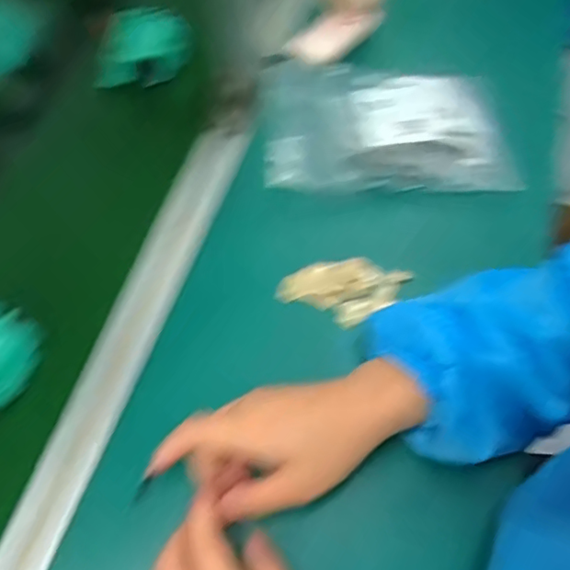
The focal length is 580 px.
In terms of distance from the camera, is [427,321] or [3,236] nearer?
[427,321]

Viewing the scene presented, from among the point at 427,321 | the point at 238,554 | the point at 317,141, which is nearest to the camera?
the point at 238,554

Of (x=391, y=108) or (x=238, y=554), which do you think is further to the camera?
(x=391, y=108)

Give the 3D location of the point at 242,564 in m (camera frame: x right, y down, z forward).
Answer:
(-0.026, 0.171, 0.355)

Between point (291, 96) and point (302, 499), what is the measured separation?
0.351m

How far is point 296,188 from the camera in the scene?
52.4 centimetres

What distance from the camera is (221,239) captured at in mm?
490

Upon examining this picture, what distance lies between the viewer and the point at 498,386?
0.375 m

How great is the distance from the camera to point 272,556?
36.4 cm

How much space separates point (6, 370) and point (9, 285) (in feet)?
0.469

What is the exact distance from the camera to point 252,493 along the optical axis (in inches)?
14.42

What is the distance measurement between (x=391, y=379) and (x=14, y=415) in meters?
0.368

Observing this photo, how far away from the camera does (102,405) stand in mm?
437

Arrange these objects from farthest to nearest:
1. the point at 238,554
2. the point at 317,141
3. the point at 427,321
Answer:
the point at 317,141, the point at 427,321, the point at 238,554

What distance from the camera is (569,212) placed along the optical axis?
0.992 meters

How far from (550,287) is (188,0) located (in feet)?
1.711

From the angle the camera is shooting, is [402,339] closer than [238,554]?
No

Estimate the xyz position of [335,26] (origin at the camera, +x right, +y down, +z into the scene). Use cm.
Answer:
(4.8, -25.0, 56.2)

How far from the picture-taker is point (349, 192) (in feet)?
1.764

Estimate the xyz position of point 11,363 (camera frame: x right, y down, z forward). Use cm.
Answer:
(-19.8, 5.7, 42.3)

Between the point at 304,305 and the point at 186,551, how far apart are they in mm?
207

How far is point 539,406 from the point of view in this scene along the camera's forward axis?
1.269 ft

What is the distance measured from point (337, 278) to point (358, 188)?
0.317ft
